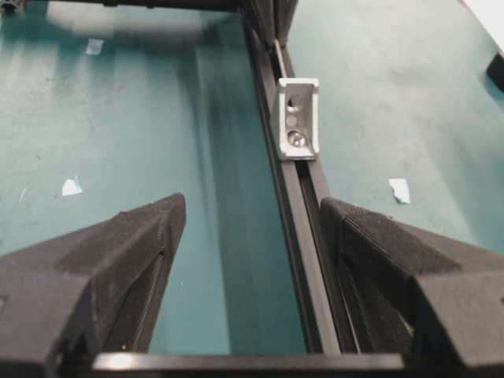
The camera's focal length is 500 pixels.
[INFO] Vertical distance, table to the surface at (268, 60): 3.3 centimeters
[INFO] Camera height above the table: 20.3 centimeters
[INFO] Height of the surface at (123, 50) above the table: 0.0 centimeters
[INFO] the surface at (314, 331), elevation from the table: 2.8 centimeters
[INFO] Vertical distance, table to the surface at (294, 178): 3.6 centimeters
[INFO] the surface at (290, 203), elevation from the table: 3.4 centimeters
